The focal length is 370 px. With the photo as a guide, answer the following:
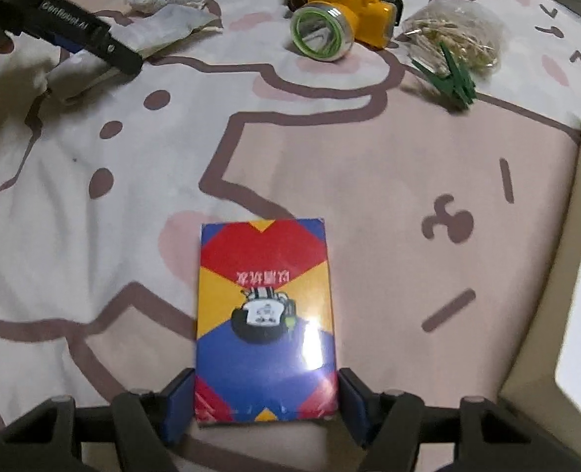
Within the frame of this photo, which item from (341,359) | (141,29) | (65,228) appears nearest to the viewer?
(341,359)

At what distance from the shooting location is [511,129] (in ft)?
0.76

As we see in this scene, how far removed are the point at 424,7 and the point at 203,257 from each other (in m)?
0.30

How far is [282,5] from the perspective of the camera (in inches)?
12.65

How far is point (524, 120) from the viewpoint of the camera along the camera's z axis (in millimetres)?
237

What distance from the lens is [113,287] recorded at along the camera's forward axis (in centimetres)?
17.6

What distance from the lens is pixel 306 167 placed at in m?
0.21

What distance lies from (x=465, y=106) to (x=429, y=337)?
0.17 m

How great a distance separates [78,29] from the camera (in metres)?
0.16

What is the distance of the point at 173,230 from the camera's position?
19.1cm

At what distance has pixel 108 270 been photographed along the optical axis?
18.0 centimetres

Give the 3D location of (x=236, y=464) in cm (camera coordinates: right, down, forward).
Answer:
(-2.3, 9.8, 13.6)

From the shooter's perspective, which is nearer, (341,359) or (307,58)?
(341,359)

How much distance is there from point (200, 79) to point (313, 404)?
0.776 feet

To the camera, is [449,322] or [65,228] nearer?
[449,322]

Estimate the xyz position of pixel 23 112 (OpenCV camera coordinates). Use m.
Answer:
(-0.232, -0.120, 0.251)

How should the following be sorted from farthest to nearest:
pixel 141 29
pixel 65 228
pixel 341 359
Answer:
pixel 141 29, pixel 65 228, pixel 341 359

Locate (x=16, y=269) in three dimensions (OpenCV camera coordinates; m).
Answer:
(-0.165, 0.015, 0.177)

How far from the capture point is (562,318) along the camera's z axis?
0.12m

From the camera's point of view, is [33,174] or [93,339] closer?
[93,339]

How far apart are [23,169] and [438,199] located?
0.926 ft

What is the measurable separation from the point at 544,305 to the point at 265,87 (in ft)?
0.74

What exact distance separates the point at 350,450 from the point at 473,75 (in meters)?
0.29
